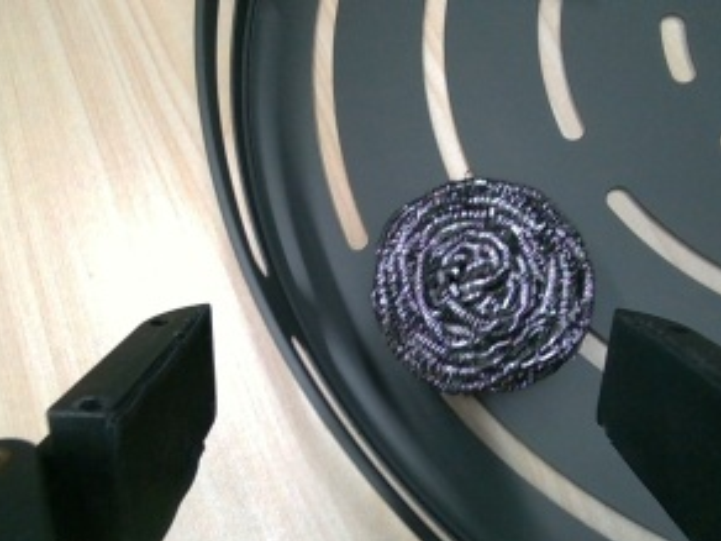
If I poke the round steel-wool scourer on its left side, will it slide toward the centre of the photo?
no

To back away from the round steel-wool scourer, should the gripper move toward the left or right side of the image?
left

